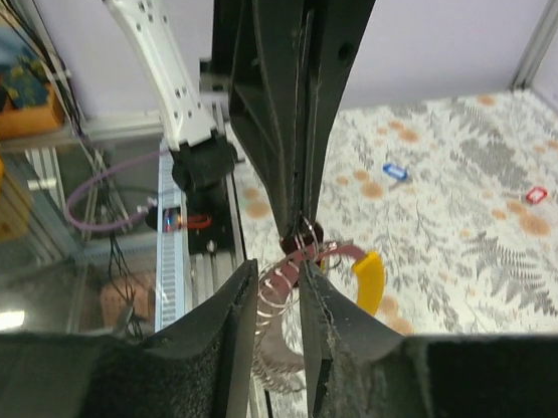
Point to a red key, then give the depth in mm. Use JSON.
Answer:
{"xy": [533, 195], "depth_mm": 672}

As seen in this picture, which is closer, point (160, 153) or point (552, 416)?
point (552, 416)

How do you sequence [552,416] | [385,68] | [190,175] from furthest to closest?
[385,68]
[190,175]
[552,416]

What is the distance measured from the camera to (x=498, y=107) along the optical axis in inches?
33.67

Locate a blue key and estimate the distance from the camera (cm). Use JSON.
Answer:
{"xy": [393, 171], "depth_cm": 71.3}

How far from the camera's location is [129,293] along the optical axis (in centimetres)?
55.1

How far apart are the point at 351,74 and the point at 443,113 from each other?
0.215 m

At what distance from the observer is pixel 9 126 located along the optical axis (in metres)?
0.760

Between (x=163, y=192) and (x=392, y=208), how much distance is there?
0.392 m

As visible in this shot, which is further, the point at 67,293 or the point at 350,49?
the point at 67,293

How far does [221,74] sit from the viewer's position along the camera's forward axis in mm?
207

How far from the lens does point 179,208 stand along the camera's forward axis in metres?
0.660

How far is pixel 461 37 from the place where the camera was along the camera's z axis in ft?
2.786

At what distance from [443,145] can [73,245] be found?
686mm

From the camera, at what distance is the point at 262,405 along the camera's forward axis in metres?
0.452

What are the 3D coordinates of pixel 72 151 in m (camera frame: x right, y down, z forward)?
(-0.401, -0.112, 0.766)

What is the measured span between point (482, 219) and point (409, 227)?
124 mm

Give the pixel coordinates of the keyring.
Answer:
[288,284]

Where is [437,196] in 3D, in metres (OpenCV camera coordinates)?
(0.273, -0.021, 0.675)

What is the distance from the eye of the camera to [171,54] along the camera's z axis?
19.09 inches
